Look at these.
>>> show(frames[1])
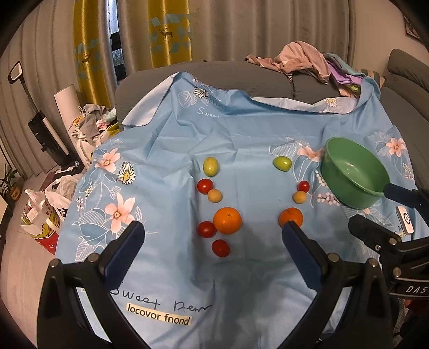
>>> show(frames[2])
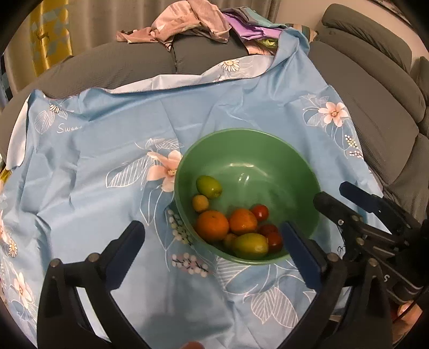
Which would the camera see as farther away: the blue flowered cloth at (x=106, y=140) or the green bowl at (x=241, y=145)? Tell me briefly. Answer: The blue flowered cloth is the farther one.
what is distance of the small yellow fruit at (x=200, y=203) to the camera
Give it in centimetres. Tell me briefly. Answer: 24.0 cm from the camera.
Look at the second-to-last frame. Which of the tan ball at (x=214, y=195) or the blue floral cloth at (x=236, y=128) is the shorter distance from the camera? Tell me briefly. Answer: The tan ball is the nearer one.
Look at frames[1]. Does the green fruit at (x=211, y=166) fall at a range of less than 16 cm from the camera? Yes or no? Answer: no
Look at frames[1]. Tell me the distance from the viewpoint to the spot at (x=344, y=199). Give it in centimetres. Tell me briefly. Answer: That's 26.6 cm.
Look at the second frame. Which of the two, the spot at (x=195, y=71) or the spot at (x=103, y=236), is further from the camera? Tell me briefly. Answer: My answer is the spot at (x=195, y=71).
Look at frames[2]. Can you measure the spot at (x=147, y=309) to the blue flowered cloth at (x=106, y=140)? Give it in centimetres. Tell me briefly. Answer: About 35.8 cm.
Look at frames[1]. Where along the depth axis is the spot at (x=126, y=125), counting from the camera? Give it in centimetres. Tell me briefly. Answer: 58.8 cm, roughly.
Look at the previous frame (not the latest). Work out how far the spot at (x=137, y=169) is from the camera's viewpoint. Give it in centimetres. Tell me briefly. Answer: About 36.6 cm from the camera.
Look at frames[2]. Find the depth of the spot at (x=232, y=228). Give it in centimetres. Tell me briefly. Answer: Roughly 22.0 cm from the viewpoint.
